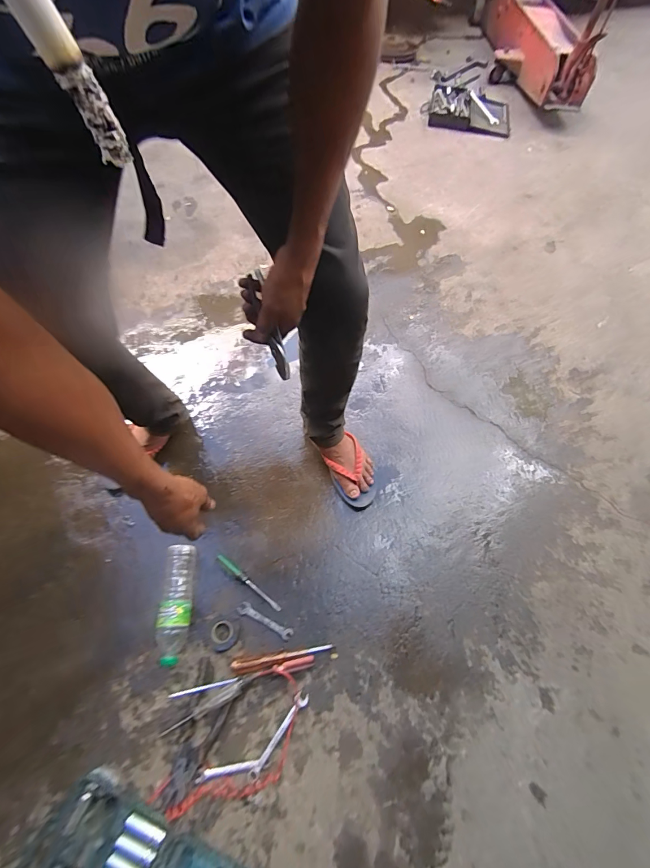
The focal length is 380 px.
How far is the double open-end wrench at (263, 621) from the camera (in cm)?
79.5
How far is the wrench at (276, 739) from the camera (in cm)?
70.5
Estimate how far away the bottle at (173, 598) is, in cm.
78.9
